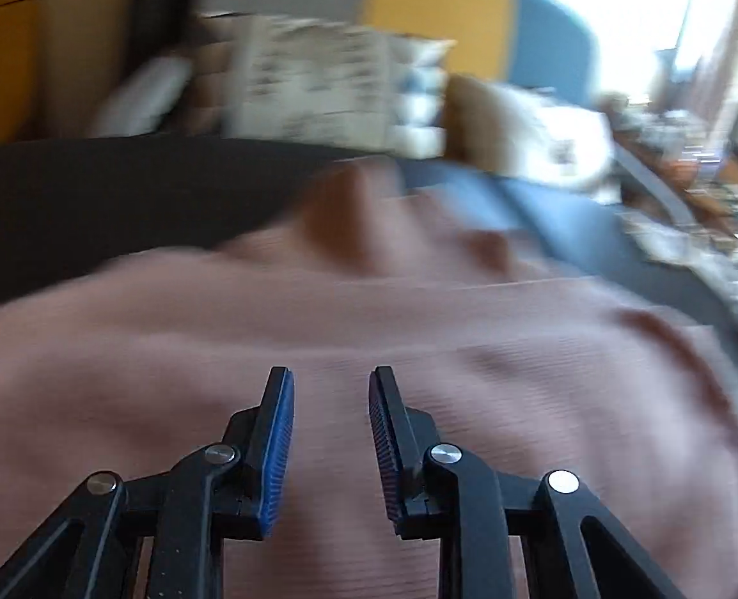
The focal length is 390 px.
Of the spot at column 31, row 507 and the spot at column 604, row 81, which has the smaller depth?
The spot at column 31, row 507
i need the depth for the spot at column 488, row 218
14.1 inches
Work out how far the spot at column 157, row 507 is from the camera's viewpoint.
2.5 inches
Would you say the spot at column 68, row 115 is behind the spot at column 629, row 144, depth-wise, from the camera's view? Reply YES or NO.
NO
